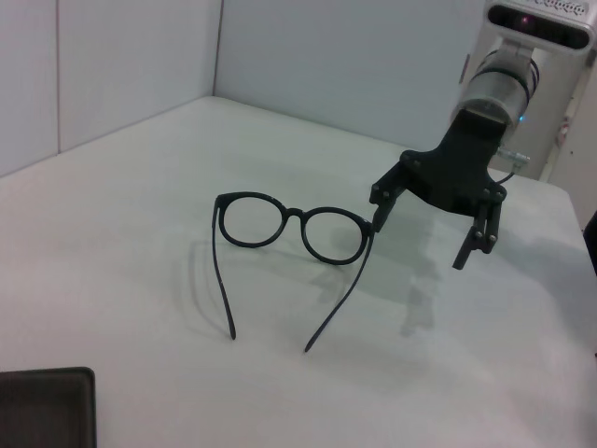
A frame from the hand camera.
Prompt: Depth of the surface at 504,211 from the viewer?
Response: Maybe 28.9 inches.

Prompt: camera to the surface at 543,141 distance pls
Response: It's 79.4 inches away.

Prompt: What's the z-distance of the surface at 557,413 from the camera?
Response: Somewhere near 15.8 inches.

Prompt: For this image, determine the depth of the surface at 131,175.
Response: The camera is 24.9 inches from the surface at 131,175.

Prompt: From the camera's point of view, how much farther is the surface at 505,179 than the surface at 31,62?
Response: By about 10.2 inches.

